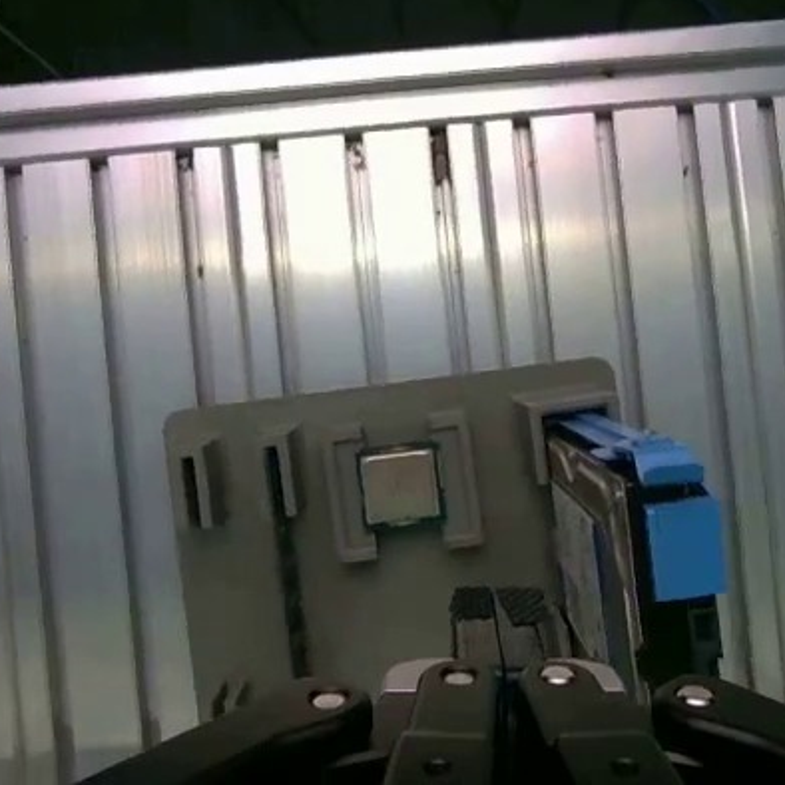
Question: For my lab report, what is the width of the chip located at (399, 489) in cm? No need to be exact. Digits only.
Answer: 3

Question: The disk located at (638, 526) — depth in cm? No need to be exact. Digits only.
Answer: 22

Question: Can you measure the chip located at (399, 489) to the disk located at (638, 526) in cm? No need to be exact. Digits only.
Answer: 15

